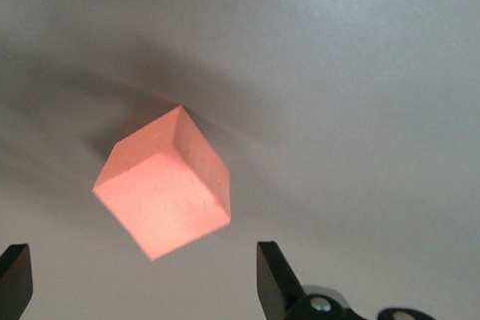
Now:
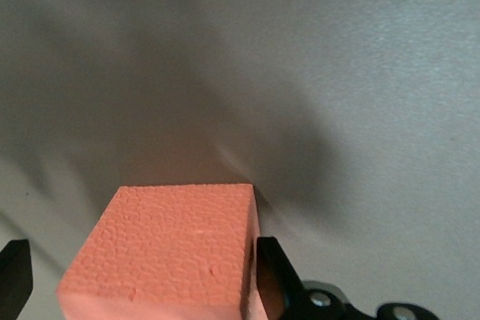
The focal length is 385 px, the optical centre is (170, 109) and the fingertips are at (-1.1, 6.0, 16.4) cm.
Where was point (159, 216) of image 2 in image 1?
[136, 144]
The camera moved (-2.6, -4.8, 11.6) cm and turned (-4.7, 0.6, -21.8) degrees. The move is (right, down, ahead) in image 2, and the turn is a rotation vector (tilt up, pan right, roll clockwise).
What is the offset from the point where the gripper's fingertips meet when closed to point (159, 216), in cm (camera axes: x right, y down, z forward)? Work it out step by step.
In image 1: (136, 144)
Lens distortion: small
Without the rotation = (136, 144) rotated by (4.7, -0.6, 21.8) degrees = (127, 97)
Disparity in y = 97 - 216 = -119 px
Pixels from centre = 97 - 109 = -12 px
Depth = (focal length × move down - pixels from centre × move ahead) / disparity = (385 × (-4.8) - (-12) × 11.6) / (-119) = (-1848 - (-139.2)) / (-119) = -1708.8 / (-119) = 14.4 cm
Right of the camera = (x - centre x) × depth / focal length = (159 - 170) × 14.4 / 385 = -0.4 cm
Down from the camera = (y - centre y) × depth / focal length = (216 - 109) × 14.4 / 385 = 4.0 cm
From the fingertips = (right, down, depth) - fingertips = (-0.4, 4.0, 14.4) - (-1.1, 6.0, 16.4) = (0.7, -2.0, -2.0) cm
Would the fingertips close on that exact spot? no
